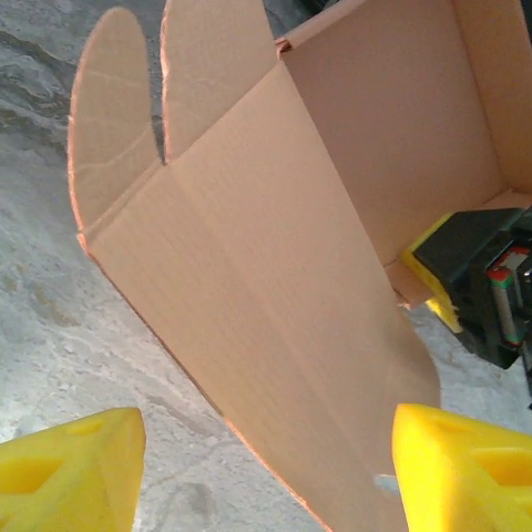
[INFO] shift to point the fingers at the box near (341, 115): right 4.1 cm and up 4.4 cm
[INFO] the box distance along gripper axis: 18.2 cm
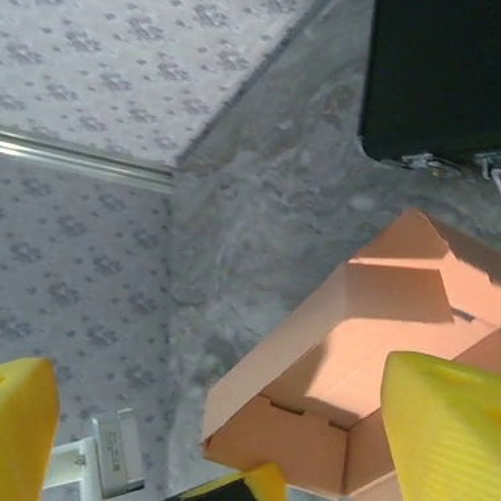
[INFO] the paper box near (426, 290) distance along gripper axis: 11.6 cm
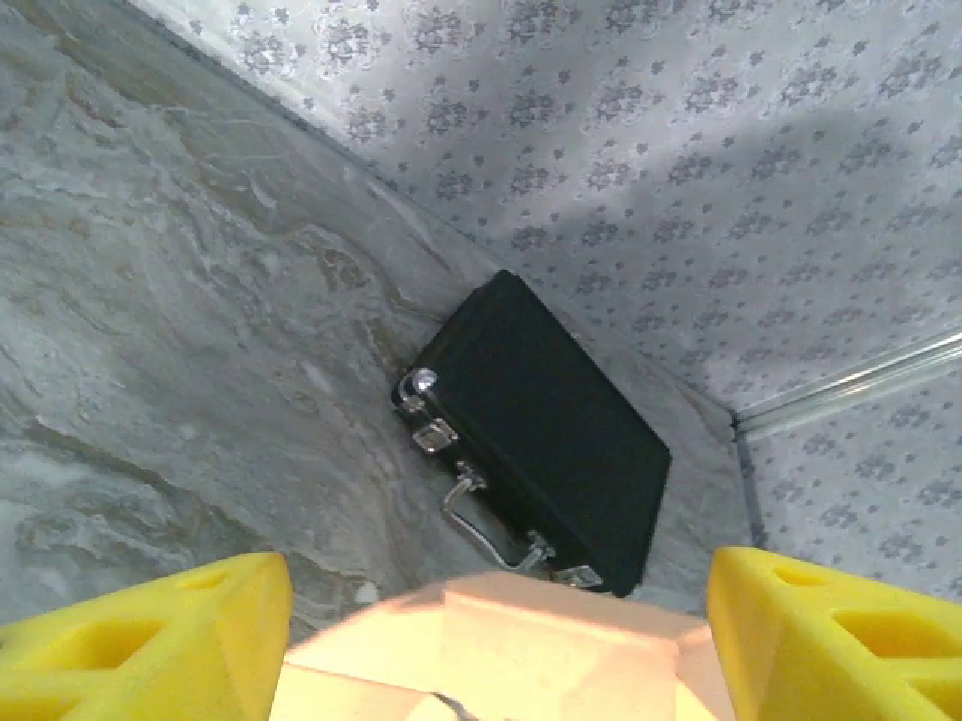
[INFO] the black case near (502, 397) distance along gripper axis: 40.3 cm
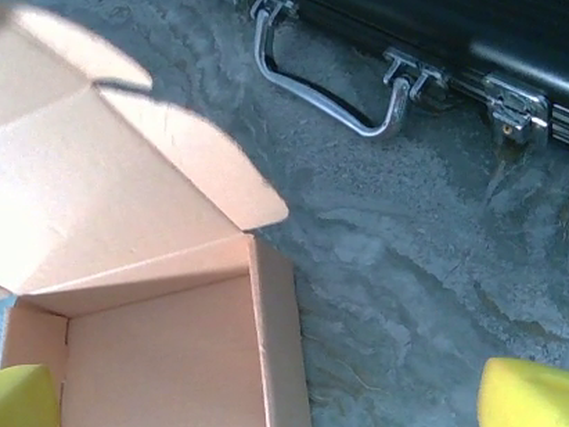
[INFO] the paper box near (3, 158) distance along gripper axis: 11.4 cm
